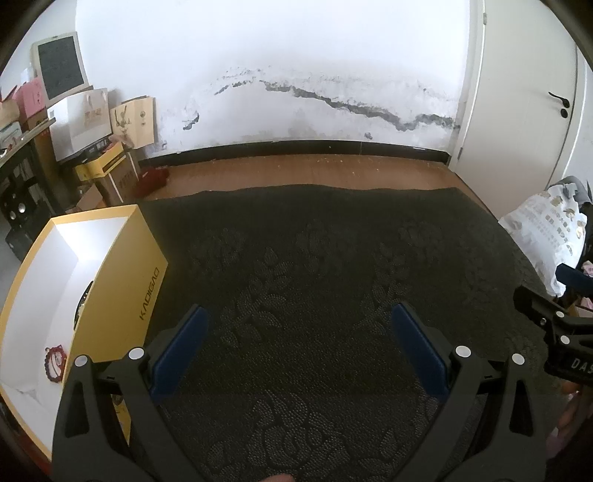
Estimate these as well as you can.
Query: How big is the depth gap between the surface at (391, 97) and the surface at (113, 265) in cm? Roughly is fine.
Result: 106 centimetres
Query: Depth comparison between the surface at (407, 77) and the surface at (186, 334): which is farther?
Result: the surface at (407, 77)
Query: Which one's further back, the surface at (476, 287) or the surface at (357, 68)?
Result: the surface at (357, 68)
Query: Give the 3D distance separating the surface at (302, 162) and the surface at (407, 77). (in cm) Roughly is fine.
Result: 98 centimetres
Query: Say how far the surface at (357, 68) is from the surface at (113, 265). (in cm) Roughly is fine.
Result: 154 centimetres
Query: Report the depth value at the surface at (302, 162). (in cm) Roughly is fine.
Result: 144 centimetres
Query: How far are the surface at (186, 334) and the surface at (476, 287) from each other in cm? Roughly is fine.
Result: 37 centimetres
